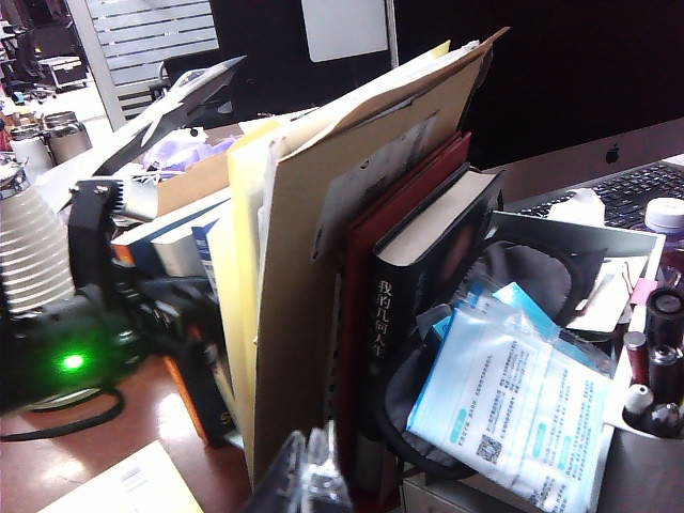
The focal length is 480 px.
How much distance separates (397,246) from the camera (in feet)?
0.946

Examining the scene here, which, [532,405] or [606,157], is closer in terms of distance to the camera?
[532,405]

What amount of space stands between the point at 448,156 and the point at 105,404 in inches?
18.11

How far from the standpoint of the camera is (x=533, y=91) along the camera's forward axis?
0.623m

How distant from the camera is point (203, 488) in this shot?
43.6cm

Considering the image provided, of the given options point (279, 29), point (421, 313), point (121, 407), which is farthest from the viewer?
point (279, 29)

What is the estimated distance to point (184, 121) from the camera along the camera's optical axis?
0.689 metres

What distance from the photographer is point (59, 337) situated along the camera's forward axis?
0.287 m

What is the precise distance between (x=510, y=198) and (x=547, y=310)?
384 millimetres

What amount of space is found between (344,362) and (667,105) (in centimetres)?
66.4

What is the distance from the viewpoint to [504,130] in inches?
24.99

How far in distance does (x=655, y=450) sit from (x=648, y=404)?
0.082 feet

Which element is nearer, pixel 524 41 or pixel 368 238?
pixel 368 238

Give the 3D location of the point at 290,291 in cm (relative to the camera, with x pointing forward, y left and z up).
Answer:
(26.7, 3.2, -2.0)

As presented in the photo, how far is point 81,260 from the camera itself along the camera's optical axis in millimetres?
316

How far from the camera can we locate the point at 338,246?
0.286m

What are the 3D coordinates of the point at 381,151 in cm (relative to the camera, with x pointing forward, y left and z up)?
(27.0, -1.8, 5.8)

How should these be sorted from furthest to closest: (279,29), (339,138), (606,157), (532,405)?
1. (279,29)
2. (606,157)
3. (532,405)
4. (339,138)

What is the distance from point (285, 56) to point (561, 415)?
35.63 inches

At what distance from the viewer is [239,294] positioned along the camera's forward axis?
10.58 inches

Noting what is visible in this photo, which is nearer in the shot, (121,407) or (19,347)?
(19,347)

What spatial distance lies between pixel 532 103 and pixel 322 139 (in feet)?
1.674

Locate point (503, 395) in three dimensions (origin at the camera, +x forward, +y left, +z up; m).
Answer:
(0.259, -0.083, -0.075)
